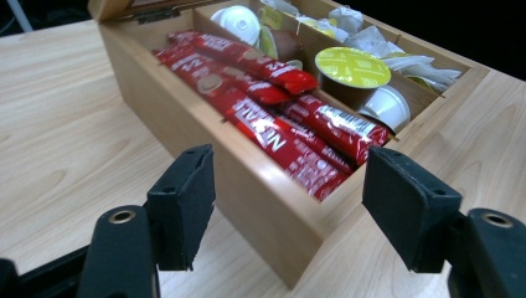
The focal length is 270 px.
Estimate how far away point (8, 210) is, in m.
0.176
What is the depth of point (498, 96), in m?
0.343
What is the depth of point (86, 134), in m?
0.227
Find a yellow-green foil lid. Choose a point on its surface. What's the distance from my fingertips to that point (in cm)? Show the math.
Where the fingertips would meet: at (286, 167), depth ≈ 11.4 cm
Yellow-green foil lid: at (347, 65), depth ≈ 18.6 cm
Ahead = object depth - fingertip depth = 18.6 - 11.4 = 7.2 cm
Right of the fingertips ≈ 4.9 cm
Down from the fingertips ≈ -6.6 cm
Total distance = sqrt(ahead^2 + right^2 + down^2) = sqrt(7.2^2 + 4.9^2 + (-6.6)^2) = 10.9 cm
